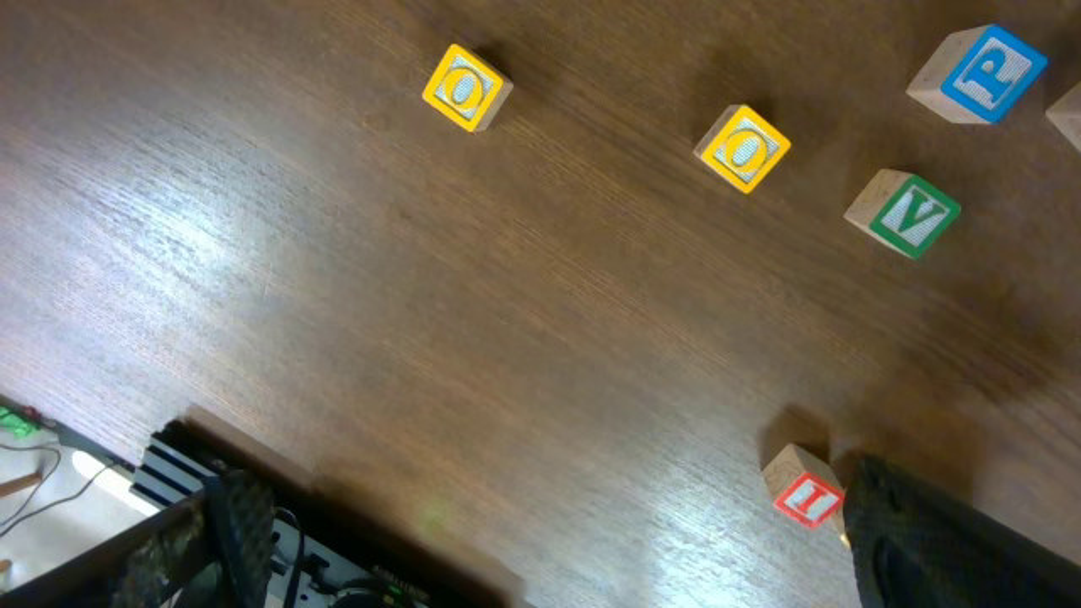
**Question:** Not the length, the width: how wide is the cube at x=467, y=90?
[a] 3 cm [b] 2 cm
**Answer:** [a] 3 cm

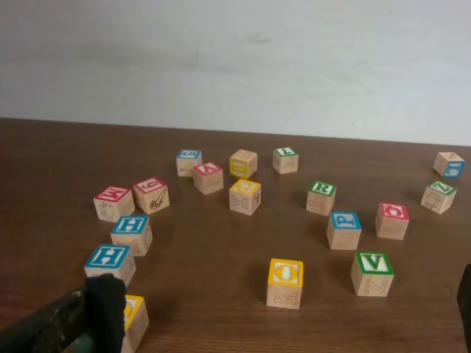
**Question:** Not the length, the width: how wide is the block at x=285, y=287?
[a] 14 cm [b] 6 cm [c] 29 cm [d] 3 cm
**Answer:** [d] 3 cm

